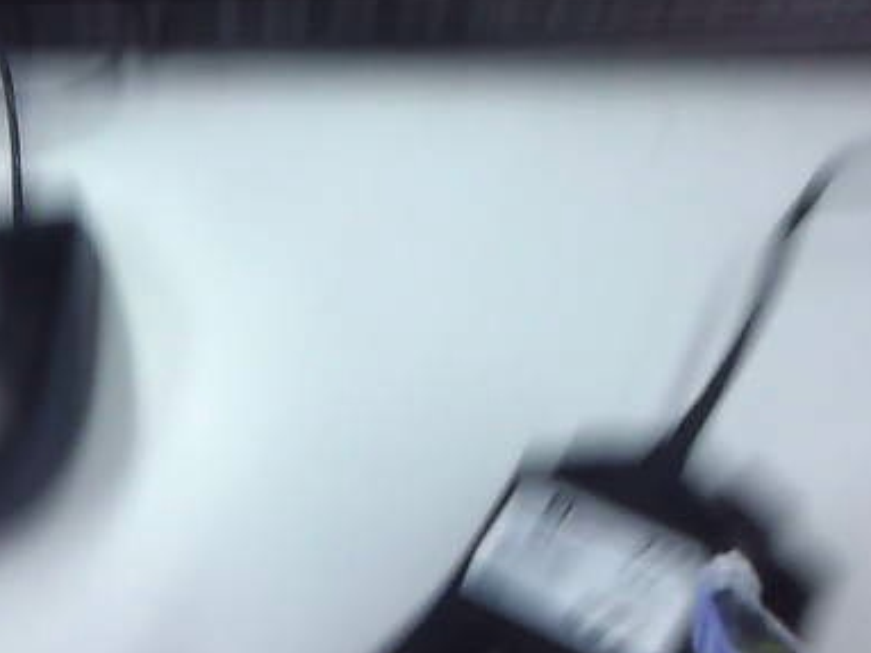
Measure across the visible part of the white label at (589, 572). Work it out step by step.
True size ≈ 2.6 cm
Opposite edges: (557, 639), (622, 508)
Apparent size = √((622 - 557)² + (639 - 508)²) = 146 px
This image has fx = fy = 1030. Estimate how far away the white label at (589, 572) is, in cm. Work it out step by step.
Distance = focal length · true size / apparent size = 1030 · 2.6 / 146 = 18.3 cm
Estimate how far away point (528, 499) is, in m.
0.204
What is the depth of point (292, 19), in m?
0.356
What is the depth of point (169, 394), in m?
0.280
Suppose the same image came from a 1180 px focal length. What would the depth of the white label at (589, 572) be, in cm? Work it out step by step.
Distance = focal length · true size / apparent size = 1180 · 2.6 / 146 = 21.0 cm
